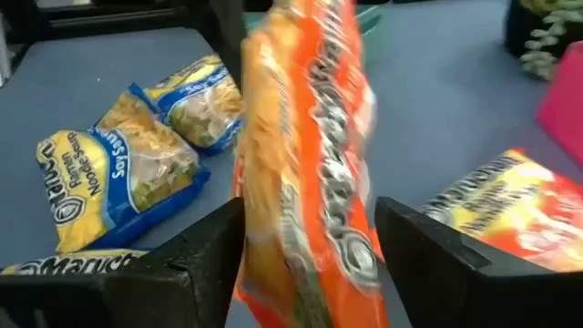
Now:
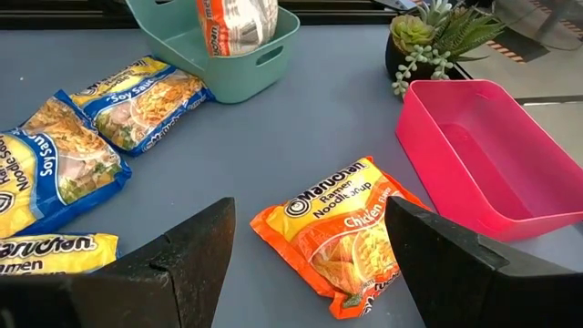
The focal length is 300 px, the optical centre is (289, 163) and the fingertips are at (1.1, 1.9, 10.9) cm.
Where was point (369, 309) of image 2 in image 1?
out of view
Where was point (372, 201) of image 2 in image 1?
[548, 210]
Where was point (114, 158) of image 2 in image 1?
[191, 157]
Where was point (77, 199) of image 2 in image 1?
[151, 205]
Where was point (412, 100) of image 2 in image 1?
[571, 69]
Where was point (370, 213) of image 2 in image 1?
[553, 227]
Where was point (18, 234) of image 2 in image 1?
[88, 247]
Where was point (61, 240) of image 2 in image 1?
[133, 256]
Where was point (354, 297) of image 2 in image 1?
out of view
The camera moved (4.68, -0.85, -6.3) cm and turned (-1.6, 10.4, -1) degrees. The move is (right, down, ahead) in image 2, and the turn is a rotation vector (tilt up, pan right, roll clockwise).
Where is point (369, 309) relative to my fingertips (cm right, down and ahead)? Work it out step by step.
Match in image 1: out of view, so can't triangulate
Depth ≈ 23.2 cm
Right of the camera = (x − centre x) × depth / focal length = (369 − 289) × 23.2 / 300 = 6.2 cm
Down from the camera = (y − centre y) × depth / focal length = (309 − 163) × 23.2 / 300 = 11.3 cm
From the fingertips = (right, down, depth) − fingertips = (6.2, 11.3, 23.2) − (1.1, 1.9, 10.9) = (5.1, 9.4, 12.3) cm
Would closing now pinch that exact spot? no
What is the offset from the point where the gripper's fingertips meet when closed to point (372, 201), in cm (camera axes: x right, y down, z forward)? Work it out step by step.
Match in image 1: (548, 210)
Lens distortion: small
With the camera's turn undone = (548, 210) rotated by (1.6, -10.4, 1) degrees = (464, 200)
Disparity in x = 464 − 372 = 92 px
Pixels from centre = 464 − 289 = 175 px
Depth = (focal length × move right − pixels from centre × move ahead) / disparity = (300 × 4.68 − 175 × (-6.3)) / 92 = (1404 − (-1102.5)) / 92 = 2506.5 / 92 = 27.2 cm
Right of the camera = (x − centre x) × depth / focal length = (372 − 289) × 27.2 / 300 = 7.5 cm
Down from the camera = (y − centre y) × depth / focal length = (201 − 163) × 27.2 / 300 = 3.4 cm
From the fingertips = (right, down, depth) − fingertips = (7.5, 3.4, 27.2) − (1.1, 1.9, 10.9) = (6.4, 1.5, 16.3) cm
Would closing now pinch that exact spot? no
